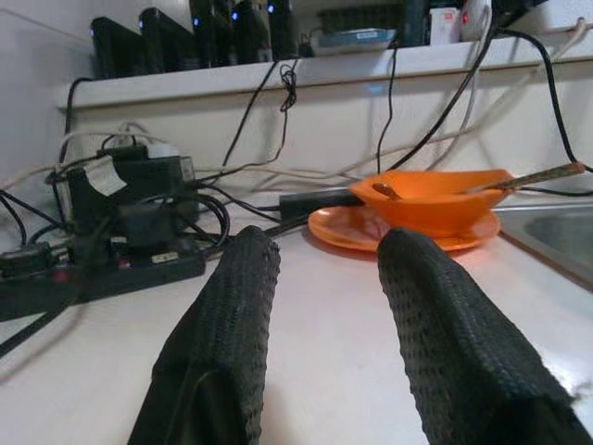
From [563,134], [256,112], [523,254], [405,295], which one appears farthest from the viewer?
[256,112]

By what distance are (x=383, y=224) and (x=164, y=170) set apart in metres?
0.324

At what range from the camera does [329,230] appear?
47.8 cm

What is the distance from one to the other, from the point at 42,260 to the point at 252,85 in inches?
15.19

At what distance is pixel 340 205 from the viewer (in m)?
0.569

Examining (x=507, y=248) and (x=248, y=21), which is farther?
(x=248, y=21)

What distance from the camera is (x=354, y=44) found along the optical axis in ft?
1.725

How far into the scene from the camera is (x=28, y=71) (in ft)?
1.845

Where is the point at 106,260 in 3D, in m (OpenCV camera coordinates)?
(-0.185, 0.033, 0.353)

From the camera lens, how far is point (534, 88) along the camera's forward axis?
572 millimetres

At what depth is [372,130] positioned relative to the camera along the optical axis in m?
0.600

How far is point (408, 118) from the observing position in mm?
589

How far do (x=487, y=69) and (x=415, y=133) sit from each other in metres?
0.139

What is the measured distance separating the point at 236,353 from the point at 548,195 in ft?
2.190

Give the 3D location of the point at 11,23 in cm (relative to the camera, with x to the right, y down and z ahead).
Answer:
(-42.5, -30.0, 54.3)

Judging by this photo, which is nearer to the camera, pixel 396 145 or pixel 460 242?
pixel 460 242

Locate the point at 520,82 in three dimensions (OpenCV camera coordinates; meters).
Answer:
(0.336, -0.220, 0.563)

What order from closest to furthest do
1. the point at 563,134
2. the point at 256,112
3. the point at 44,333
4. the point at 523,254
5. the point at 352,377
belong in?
the point at 352,377
the point at 44,333
the point at 523,254
the point at 563,134
the point at 256,112

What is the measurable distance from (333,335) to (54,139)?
0.586 meters

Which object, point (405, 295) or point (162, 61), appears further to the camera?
point (162, 61)

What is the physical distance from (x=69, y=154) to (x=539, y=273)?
2.194 ft

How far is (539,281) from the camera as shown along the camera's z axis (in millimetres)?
312

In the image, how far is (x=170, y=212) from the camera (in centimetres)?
36.3
